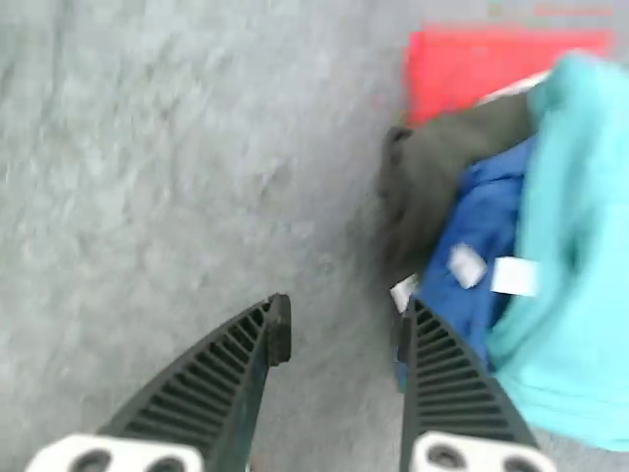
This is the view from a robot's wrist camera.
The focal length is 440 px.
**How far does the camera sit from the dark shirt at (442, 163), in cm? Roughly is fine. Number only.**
21

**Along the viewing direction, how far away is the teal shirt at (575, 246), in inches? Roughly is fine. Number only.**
7

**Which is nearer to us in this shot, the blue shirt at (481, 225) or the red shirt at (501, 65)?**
blue shirt

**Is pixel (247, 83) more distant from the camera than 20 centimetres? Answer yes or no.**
Yes

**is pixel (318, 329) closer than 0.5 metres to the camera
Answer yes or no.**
Yes

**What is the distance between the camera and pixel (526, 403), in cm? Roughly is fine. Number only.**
19

